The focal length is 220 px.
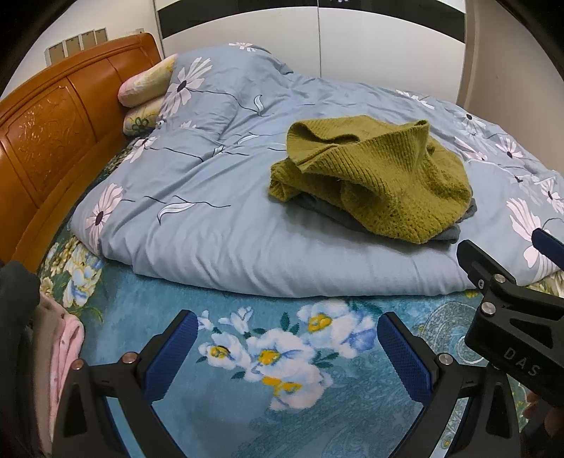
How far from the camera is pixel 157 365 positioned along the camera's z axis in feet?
0.21

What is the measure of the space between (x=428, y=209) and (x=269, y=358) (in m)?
0.28

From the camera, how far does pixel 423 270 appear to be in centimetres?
24.1

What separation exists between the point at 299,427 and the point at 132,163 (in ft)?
2.12

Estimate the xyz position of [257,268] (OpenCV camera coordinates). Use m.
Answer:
(-0.034, 0.028, 0.270)

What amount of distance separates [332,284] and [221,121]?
1.724 feet

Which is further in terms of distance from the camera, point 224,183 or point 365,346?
point 224,183

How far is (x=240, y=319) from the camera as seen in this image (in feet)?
0.91

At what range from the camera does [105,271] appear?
0.34m

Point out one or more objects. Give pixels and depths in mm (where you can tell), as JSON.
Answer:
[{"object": "olive-green knitted sweater", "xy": [381, 176], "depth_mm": 208}, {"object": "grey garment", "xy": [455, 229], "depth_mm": 229}, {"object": "blue-grey flowered duvet", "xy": [219, 218], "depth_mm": 317}, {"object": "teal flowered sheet", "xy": [275, 356], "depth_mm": 243}, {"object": "carved wooden headboard", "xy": [46, 141]}]

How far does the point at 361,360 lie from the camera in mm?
226

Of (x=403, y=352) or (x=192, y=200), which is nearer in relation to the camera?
(x=403, y=352)

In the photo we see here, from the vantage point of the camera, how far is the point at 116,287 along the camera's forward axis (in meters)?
0.31

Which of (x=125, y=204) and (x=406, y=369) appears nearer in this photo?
(x=406, y=369)

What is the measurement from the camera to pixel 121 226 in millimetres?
306

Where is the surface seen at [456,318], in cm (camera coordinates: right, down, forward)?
(25.0, 10.5, 22.9)

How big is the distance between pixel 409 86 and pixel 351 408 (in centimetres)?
171.1

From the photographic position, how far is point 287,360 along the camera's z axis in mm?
239
